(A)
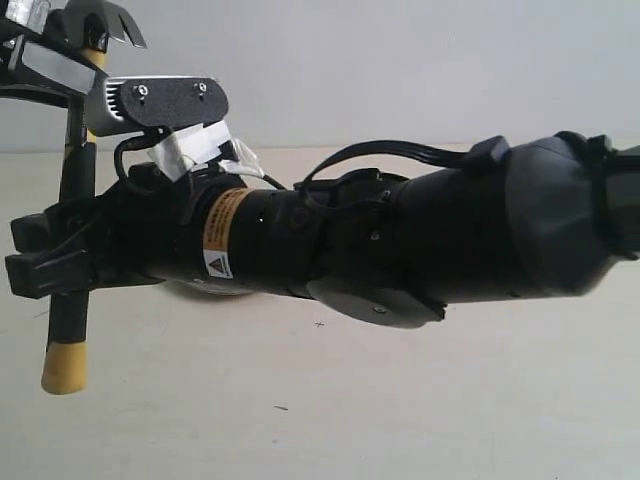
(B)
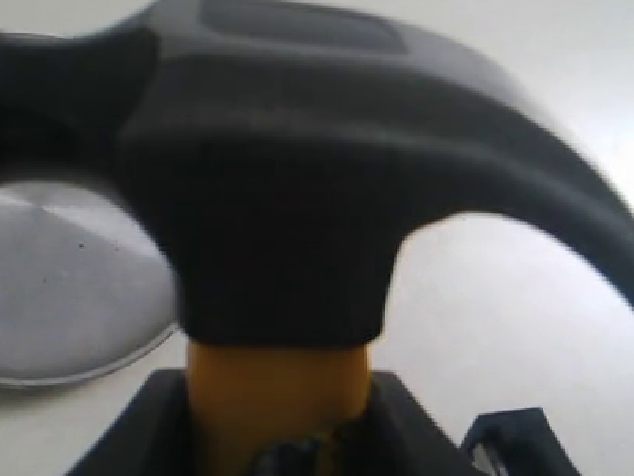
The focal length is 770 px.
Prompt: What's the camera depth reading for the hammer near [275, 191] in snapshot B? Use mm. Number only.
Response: 81

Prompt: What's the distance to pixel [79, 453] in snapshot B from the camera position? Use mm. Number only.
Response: 375

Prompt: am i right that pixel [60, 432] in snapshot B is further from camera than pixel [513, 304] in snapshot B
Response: No

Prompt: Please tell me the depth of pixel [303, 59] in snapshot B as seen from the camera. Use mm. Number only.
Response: 82

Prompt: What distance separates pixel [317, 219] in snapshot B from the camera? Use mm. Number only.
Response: 84

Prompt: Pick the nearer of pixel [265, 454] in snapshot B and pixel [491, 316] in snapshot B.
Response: pixel [265, 454] in snapshot B

